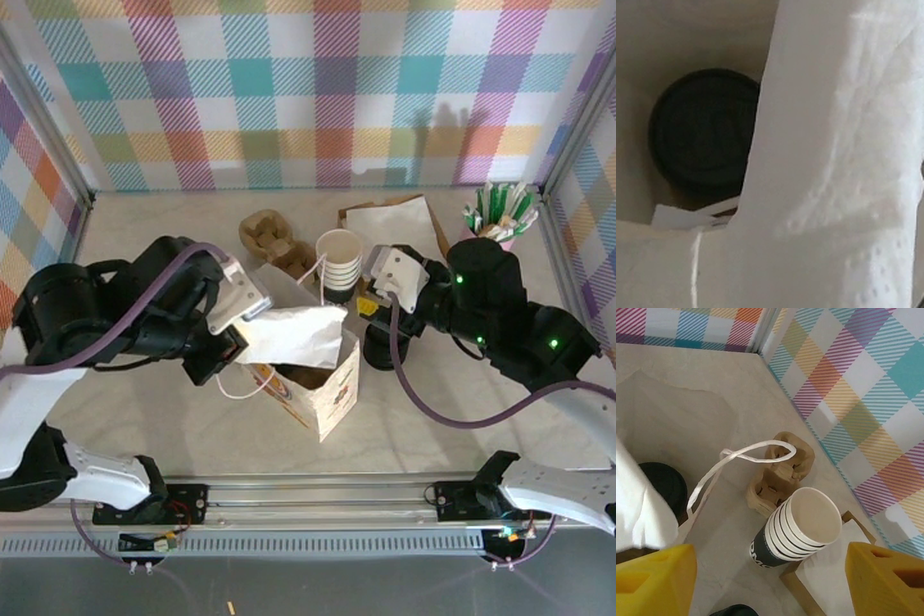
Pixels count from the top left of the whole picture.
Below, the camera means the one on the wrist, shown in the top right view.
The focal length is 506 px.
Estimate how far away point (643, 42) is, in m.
0.308
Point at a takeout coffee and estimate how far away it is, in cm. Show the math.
Pixel: (704, 127)
Endpoints: (688, 198), (712, 67)
Span in pixels = √((712 - 688)² + (198 - 67)²) = 133 px
Real span ≈ 8.7 cm
Depth = focal length · real span / span in pixels = 506 · 8.7 / 133 = 33.1 cm
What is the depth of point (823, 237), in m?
0.063
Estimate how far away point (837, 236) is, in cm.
6.3
